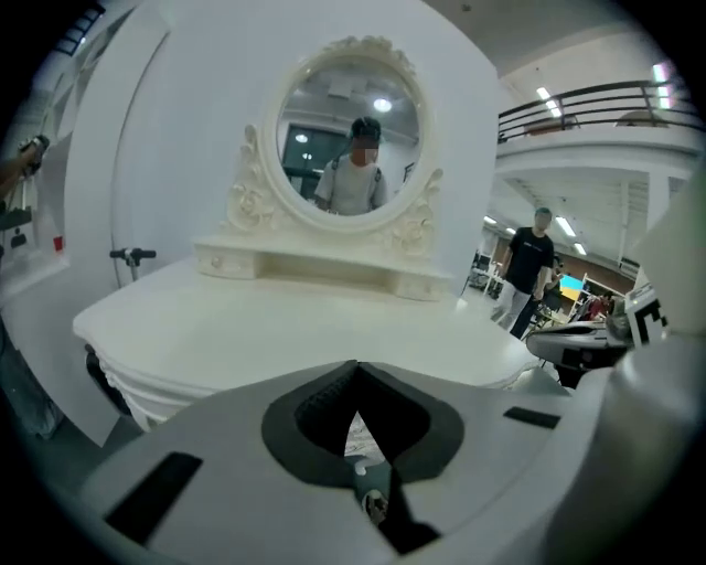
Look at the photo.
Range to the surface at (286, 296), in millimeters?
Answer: 346 mm.
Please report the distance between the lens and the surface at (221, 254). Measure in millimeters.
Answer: 325 mm.
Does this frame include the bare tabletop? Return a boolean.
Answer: True
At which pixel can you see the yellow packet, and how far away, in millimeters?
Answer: Not in this picture.
